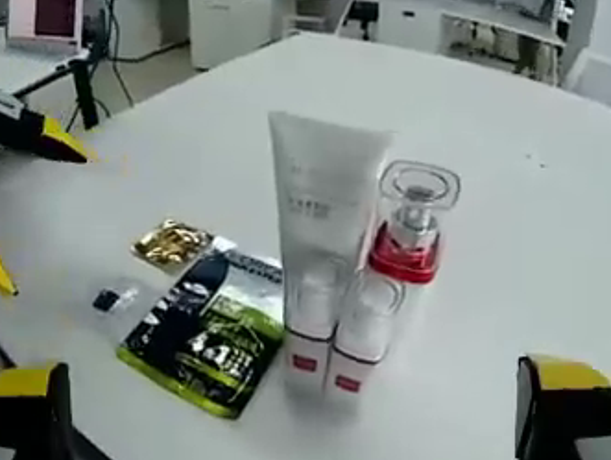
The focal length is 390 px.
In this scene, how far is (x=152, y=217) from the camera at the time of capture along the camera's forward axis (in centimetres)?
41.1

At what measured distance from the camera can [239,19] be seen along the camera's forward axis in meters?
2.542

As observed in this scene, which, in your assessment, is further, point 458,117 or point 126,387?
point 458,117

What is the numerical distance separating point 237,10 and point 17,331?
2814 millimetres

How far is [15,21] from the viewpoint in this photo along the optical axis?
0.549 meters

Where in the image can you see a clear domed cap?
(408,220)

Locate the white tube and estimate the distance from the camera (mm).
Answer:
[316, 239], 210 mm

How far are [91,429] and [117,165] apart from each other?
37.4 centimetres

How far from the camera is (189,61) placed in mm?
3177

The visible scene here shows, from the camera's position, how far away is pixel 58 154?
240 millimetres

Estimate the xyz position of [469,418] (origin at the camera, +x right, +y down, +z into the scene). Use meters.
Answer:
(0.120, 0.140, 0.244)

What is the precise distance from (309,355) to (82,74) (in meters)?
0.745

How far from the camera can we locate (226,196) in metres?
0.446

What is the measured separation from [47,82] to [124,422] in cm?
50.1

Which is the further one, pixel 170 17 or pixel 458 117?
pixel 170 17

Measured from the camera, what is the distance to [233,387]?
0.862ft

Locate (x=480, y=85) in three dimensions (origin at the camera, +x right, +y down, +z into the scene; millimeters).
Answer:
(428, -338, 827)

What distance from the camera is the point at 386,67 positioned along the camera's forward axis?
2.878 feet

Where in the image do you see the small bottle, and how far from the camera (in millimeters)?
[357,331], 192 millimeters

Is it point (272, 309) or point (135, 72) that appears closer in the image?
point (272, 309)
